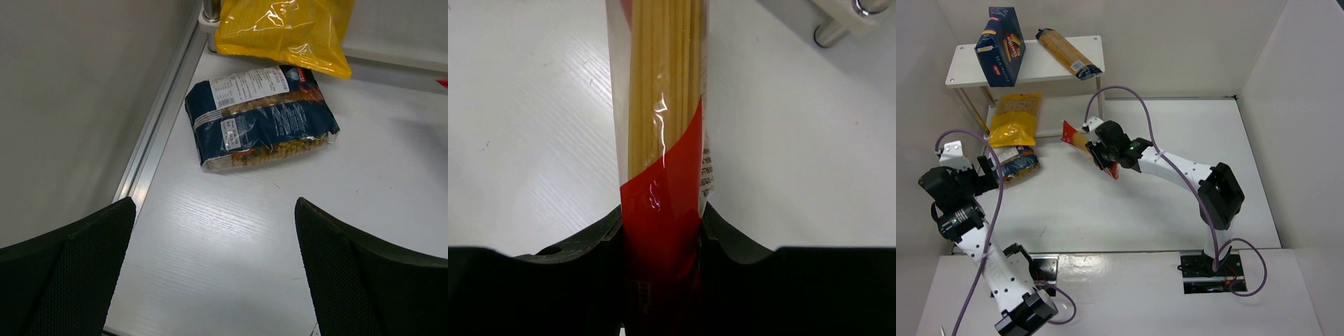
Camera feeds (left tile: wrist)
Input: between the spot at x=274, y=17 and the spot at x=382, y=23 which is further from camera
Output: The spot at x=382, y=23.
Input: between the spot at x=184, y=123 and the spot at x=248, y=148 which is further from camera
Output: The spot at x=184, y=123.
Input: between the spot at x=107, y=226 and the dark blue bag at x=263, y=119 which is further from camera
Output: The dark blue bag at x=263, y=119.
